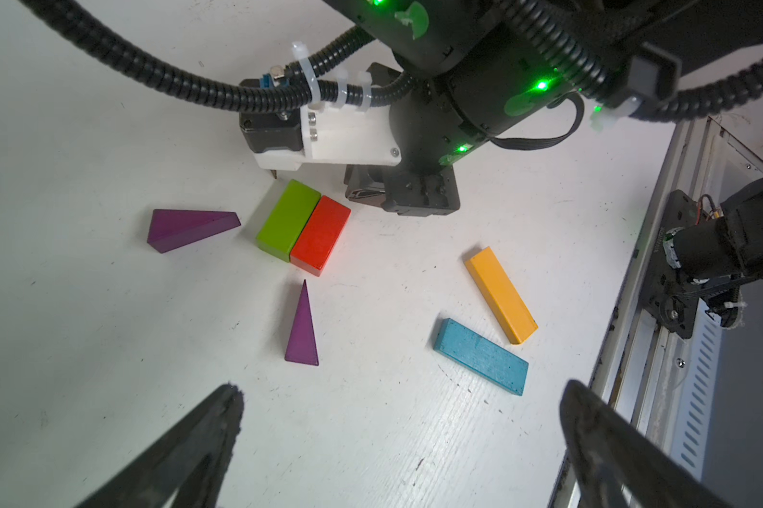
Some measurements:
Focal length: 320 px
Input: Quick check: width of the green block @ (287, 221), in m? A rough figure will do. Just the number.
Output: 0.03
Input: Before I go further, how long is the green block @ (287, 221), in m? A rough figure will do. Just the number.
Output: 0.06
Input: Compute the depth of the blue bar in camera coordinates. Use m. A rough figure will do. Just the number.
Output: 0.30
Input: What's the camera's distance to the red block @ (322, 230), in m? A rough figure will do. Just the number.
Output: 0.28
